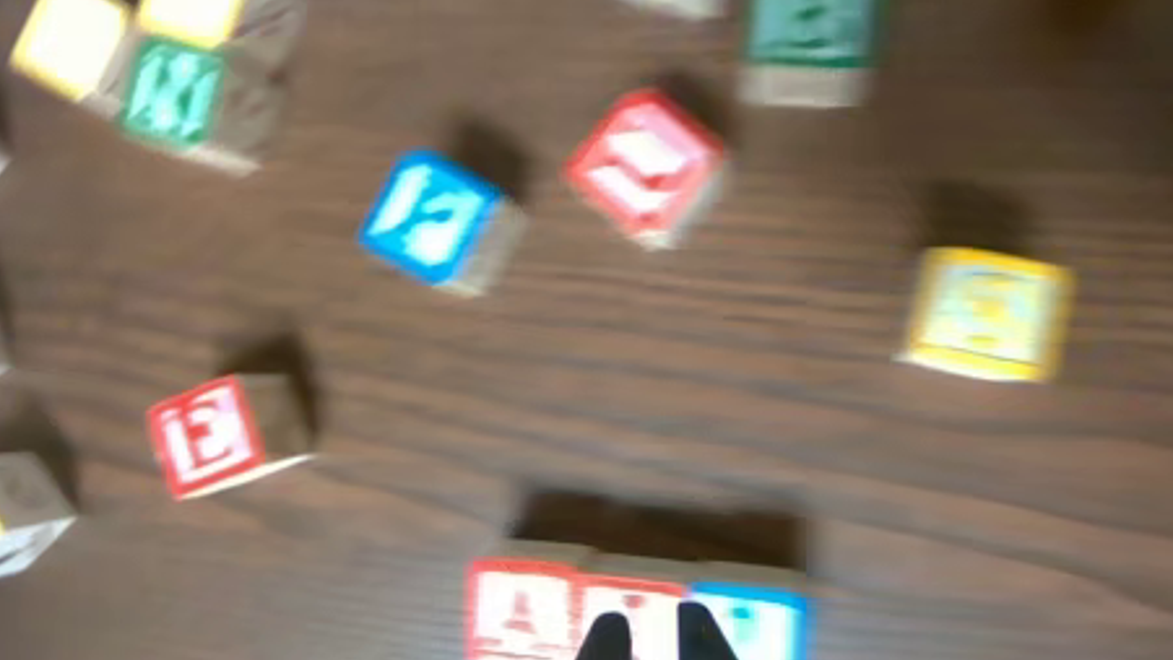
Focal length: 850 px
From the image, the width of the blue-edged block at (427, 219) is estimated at 31 mm.
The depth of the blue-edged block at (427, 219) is 237 mm.
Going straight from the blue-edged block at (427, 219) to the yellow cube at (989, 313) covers 153 mm.
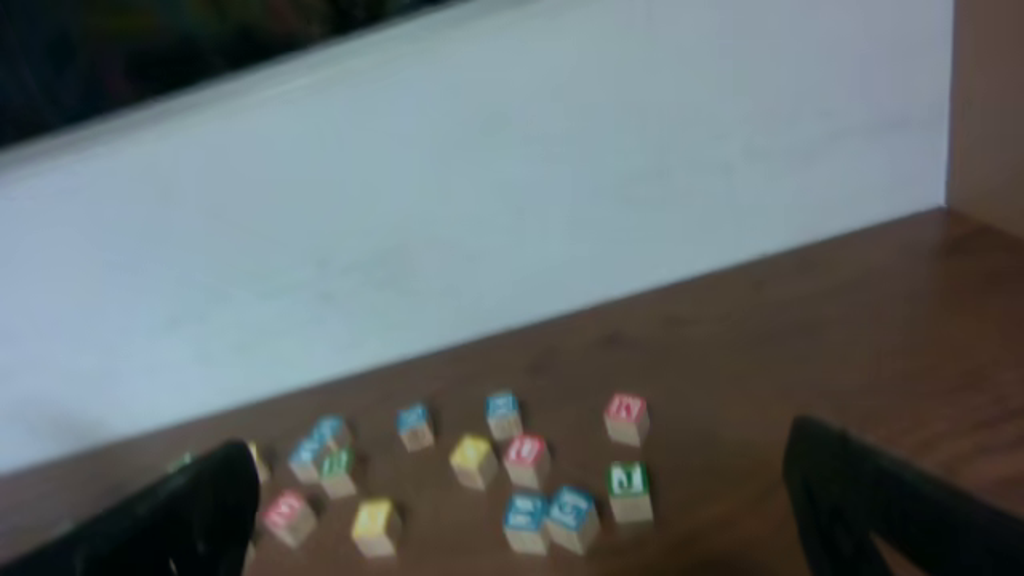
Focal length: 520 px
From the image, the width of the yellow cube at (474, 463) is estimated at 42 mm.
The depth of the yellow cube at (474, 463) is 464 mm.
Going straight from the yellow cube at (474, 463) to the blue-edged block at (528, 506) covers 73 mm.
